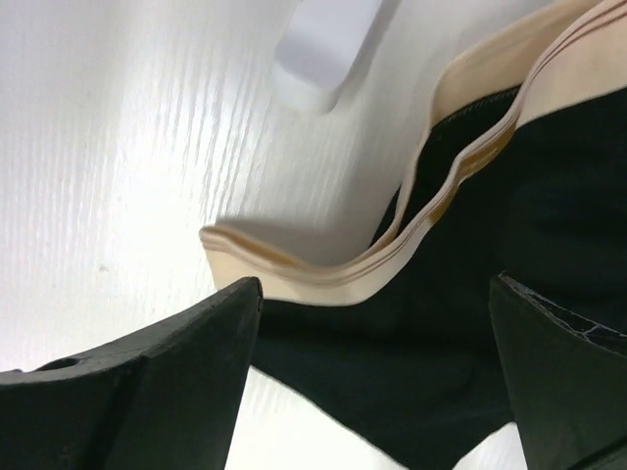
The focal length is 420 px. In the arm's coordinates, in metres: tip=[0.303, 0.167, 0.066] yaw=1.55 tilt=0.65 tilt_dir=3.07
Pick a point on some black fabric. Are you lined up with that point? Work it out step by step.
Black fabric: pixel (570, 215)
Going straight down, the gripper lands at: (370, 261)
Gap right in the image ≈ 0.089 m
Gap up in the image ≈ 0.017 m
Image right, in the arm's axes = (cos(yaw), sin(yaw)) = (cos(1.55), sin(1.55)) = (0.021, 1.000)
Image up, in the arm's axes = (-sin(yaw), cos(yaw)) = (-1.000, 0.021)
Move = gap right × image right + gap up × image up = 0.089 × (0.021, 1.000) + 0.017 × (-1.000, 0.021) = (-0.015, 0.089) m
New position = tip + move = (0.303, 0.167) + (-0.015, 0.089) = (0.288, 0.256) m
Length of the move = √((-0.015)² + 0.089²) = 0.090 m
Lined up (within 0.02 m)? 0.090 ≥ 0.02, so no
